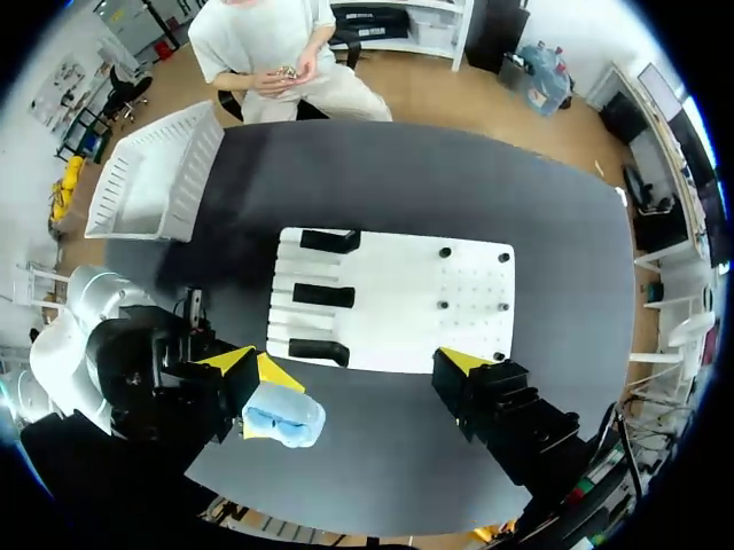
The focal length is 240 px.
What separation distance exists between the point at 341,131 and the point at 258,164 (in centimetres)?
13.5

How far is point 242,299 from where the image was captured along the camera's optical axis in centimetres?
29.0

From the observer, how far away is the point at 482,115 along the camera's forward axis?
1.17m

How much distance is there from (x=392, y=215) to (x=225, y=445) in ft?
1.36

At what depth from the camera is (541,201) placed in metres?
0.28

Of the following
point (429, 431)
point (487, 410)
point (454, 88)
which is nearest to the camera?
point (487, 410)

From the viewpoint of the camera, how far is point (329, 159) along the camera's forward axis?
0.32 m

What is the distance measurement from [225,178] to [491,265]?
1.319 ft

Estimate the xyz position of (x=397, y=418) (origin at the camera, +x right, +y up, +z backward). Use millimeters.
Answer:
(52, -181, -246)

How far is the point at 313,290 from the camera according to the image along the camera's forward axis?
25.2 centimetres

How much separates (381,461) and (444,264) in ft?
0.87

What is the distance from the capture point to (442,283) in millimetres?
265

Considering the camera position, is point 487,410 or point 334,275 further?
point 334,275

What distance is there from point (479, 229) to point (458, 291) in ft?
0.29

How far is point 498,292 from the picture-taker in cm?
25.6

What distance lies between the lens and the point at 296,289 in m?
0.25

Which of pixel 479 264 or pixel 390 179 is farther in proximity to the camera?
pixel 390 179

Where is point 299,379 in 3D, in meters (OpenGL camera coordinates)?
(-0.065, -0.135, -0.265)

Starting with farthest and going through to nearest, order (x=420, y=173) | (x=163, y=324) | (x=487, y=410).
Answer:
(x=420, y=173) > (x=163, y=324) > (x=487, y=410)

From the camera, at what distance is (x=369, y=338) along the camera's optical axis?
262 millimetres

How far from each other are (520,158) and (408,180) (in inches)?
7.94

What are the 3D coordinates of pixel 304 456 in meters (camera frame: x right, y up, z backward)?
(-0.065, -0.252, -0.245)

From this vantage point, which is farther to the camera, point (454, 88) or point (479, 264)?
point (454, 88)
